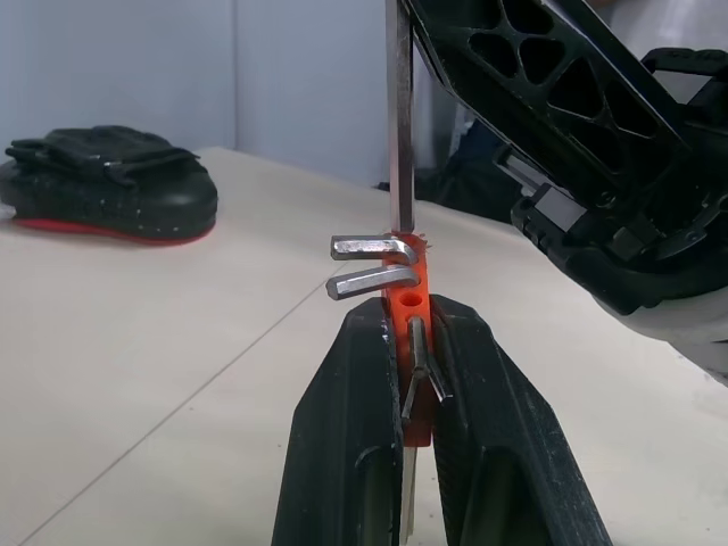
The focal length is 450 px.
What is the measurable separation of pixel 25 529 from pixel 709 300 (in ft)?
0.93

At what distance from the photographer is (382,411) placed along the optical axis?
6.3 cm

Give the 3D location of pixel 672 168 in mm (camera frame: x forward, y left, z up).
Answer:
(88, -61, 21)

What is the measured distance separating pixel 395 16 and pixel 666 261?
84 mm

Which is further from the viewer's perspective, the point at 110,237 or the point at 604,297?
the point at 110,237

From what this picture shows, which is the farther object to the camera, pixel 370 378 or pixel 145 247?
pixel 145 247

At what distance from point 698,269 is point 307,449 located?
102 millimetres

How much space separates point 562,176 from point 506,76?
0.02 meters

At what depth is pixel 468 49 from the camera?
7.4 cm

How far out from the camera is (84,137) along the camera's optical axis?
488 millimetres

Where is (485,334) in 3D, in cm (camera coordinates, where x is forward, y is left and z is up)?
(7.7, -2.0, -1.0)

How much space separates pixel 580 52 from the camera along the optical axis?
77 millimetres

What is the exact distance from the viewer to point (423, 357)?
0.08m

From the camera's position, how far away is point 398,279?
8.8 cm

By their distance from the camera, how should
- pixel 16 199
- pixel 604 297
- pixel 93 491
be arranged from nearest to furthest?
pixel 604 297
pixel 93 491
pixel 16 199

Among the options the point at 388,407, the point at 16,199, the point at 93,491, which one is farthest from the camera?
the point at 16,199

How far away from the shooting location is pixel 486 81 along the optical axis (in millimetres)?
77

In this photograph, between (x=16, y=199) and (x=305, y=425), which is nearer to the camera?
(x=305, y=425)

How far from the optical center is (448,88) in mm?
80

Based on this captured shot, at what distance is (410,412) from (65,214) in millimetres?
493

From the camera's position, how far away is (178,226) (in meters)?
0.47

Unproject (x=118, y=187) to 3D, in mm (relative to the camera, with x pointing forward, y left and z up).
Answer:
(436, 244, 88)
